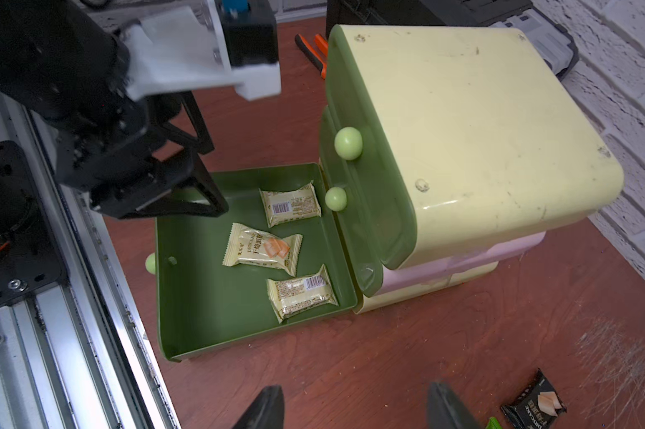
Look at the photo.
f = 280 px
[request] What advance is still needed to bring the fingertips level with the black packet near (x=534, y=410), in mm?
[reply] 167 millimetres.
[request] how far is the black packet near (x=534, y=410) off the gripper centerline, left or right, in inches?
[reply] Right by 8.6 inches.
